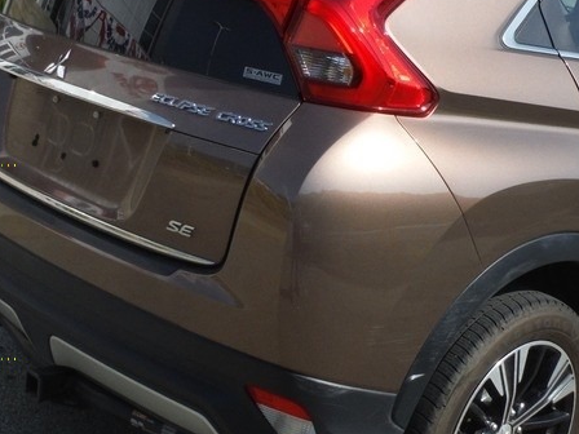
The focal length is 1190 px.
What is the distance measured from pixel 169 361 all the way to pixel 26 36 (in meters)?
1.10

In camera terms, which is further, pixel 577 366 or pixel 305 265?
pixel 577 366

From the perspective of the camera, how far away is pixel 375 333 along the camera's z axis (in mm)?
2707

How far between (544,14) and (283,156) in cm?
92

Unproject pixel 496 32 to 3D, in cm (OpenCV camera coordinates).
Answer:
(52, -47, 296)

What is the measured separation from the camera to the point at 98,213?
9.83 feet

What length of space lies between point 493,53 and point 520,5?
20 cm

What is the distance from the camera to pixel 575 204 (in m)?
3.08

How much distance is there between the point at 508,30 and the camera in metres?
2.99

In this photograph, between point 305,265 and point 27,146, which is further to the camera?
point 27,146

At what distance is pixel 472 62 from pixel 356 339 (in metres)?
0.74

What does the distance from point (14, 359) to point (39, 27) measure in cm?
145

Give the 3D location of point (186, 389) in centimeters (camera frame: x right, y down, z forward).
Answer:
(-24, 41, 282)

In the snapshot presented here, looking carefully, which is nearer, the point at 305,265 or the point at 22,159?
the point at 305,265

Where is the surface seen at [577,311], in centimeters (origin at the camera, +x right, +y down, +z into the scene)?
(84, 28, 341)

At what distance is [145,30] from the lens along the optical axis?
3030 mm

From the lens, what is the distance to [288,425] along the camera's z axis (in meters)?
2.74

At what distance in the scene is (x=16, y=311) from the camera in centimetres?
325

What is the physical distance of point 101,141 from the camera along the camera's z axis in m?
3.03

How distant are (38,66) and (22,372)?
1.40 m

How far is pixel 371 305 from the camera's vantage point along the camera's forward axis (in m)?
2.68
